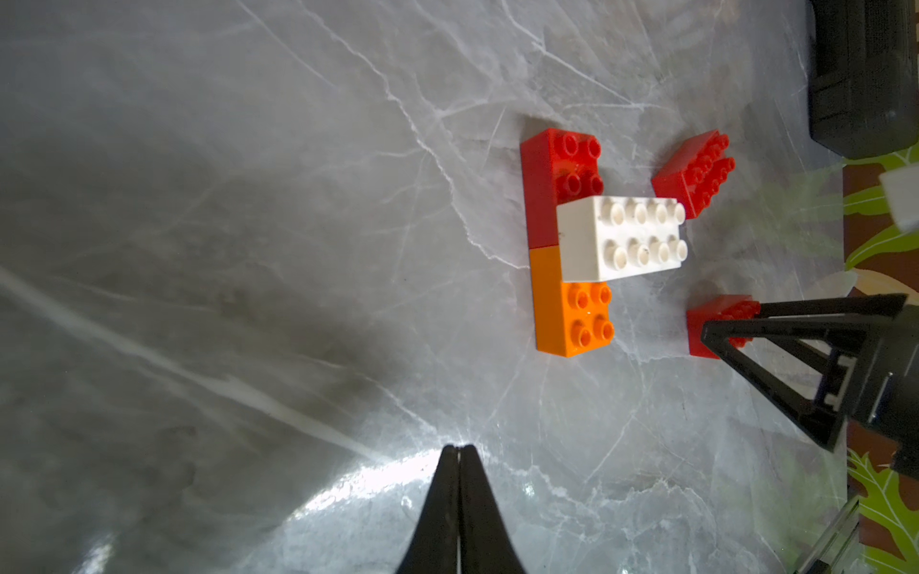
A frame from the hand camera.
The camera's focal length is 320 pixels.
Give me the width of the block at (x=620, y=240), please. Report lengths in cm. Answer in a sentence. The width of the block at (x=620, y=240) is 3.1 centimetres.
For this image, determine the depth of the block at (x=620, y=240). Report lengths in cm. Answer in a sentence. The block at (x=620, y=240) lies at roughly 13.3 centimetres from the camera.
